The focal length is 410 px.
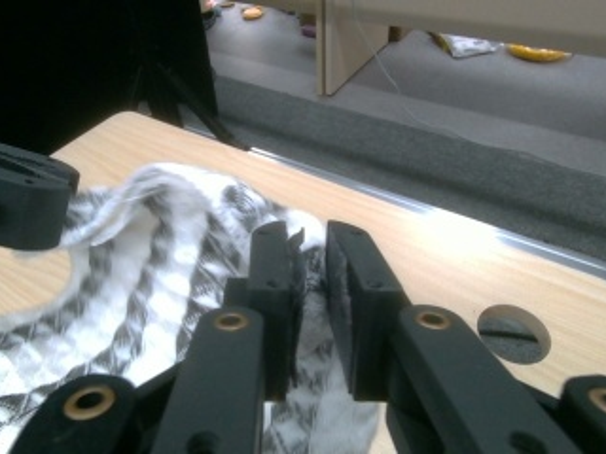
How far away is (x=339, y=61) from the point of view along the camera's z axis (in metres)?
1.651

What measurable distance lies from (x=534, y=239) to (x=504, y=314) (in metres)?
0.976

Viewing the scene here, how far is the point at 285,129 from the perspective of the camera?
62.42 inches

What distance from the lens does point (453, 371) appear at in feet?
0.196

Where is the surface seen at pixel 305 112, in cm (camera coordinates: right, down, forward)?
(0.7, -45.6, 164.7)

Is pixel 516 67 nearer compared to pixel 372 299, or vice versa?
pixel 372 299

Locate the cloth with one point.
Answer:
(154, 256)

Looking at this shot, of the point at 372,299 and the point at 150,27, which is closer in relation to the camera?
the point at 372,299

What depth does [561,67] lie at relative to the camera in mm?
1762

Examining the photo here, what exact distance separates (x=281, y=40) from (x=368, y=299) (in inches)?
87.77

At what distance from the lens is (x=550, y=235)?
118.9cm

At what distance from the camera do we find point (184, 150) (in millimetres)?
501

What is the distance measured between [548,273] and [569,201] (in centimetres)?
108.0

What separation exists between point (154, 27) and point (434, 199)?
1.031 m

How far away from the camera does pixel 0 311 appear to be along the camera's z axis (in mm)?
347

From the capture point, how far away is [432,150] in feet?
4.768

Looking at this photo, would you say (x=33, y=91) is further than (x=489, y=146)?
No

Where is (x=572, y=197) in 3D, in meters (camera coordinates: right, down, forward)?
(0.790, -0.086, 1.276)
